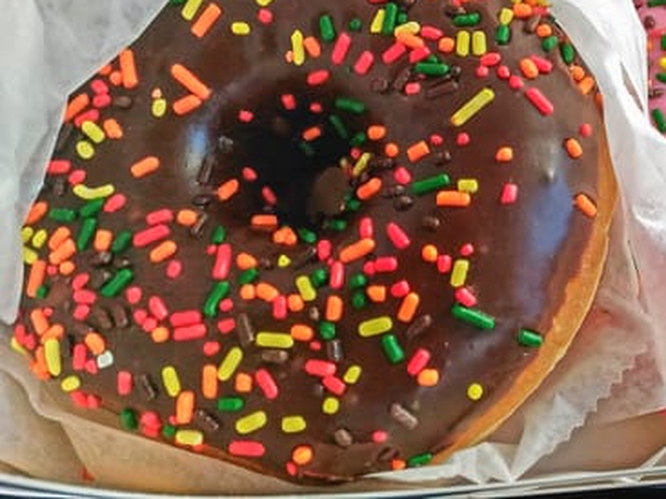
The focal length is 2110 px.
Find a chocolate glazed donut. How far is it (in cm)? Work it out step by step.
Pixel: (324, 199)
Opposite edges: (84, 407), (543, 8)
Size in pixels = √((543 - 84)² + (407 - 8)²) = 608 px
Actual size ≈ 9.0 cm
Depth = focal length × actual size / size in pixels = 2110 × 9.0 / 608 = 31.2 cm
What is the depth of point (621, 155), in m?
0.312
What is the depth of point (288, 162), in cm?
33.1
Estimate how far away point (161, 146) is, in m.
0.319
